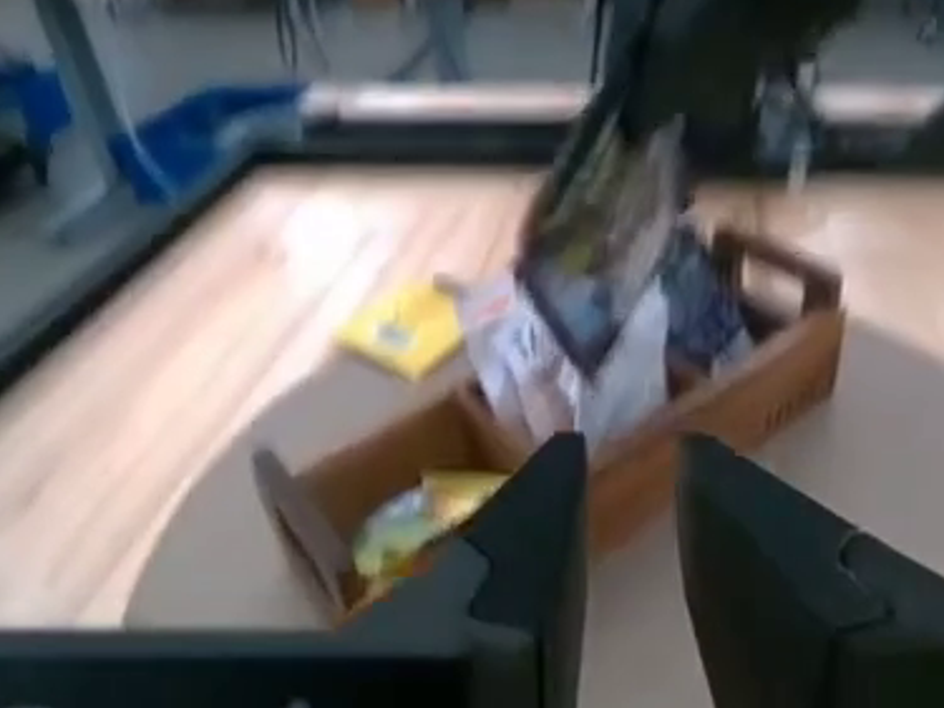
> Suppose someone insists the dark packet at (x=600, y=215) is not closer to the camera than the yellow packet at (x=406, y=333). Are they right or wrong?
wrong
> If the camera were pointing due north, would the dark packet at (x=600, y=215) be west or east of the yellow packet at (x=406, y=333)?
east
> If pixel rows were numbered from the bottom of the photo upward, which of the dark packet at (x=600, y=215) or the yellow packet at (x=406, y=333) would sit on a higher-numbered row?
the dark packet
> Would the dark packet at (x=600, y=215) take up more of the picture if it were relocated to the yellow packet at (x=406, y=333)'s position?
no
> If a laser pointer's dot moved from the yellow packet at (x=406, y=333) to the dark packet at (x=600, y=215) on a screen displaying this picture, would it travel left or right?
right
